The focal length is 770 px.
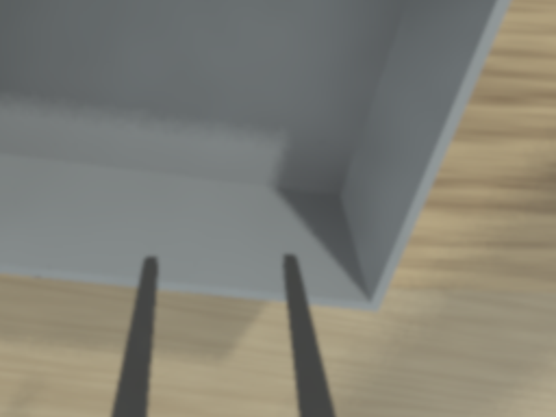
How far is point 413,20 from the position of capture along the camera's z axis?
0.246m

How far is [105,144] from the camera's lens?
274mm

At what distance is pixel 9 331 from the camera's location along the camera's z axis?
0.334 m

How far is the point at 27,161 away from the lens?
271 mm

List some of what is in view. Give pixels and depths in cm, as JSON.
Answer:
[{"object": "bin", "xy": [170, 59], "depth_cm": 25.6}]

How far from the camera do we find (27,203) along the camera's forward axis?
0.834 feet

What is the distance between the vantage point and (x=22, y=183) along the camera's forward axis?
261 millimetres

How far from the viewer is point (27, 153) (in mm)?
273
